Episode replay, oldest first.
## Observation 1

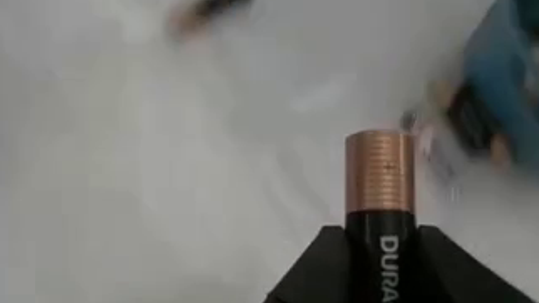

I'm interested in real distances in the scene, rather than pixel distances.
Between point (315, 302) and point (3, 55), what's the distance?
8.4 in
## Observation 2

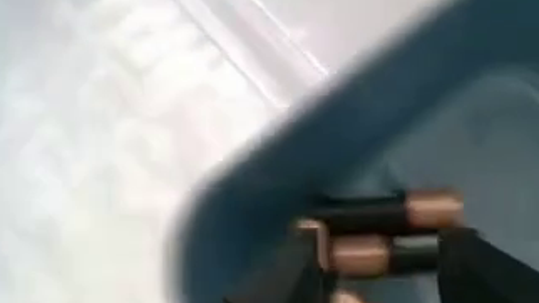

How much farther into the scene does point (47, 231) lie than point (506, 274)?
5.2 in
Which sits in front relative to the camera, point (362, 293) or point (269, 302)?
Point (269, 302)
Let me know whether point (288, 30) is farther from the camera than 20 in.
No
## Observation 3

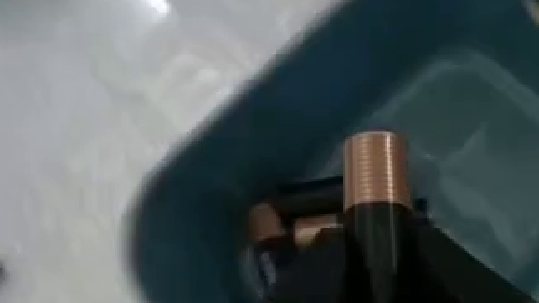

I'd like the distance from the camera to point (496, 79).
7.7 in
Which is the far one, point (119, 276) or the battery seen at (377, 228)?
Point (119, 276)
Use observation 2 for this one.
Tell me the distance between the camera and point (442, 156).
7.3 in
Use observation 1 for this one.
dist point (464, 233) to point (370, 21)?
4.5 in
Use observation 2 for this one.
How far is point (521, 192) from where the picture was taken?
7.1 in
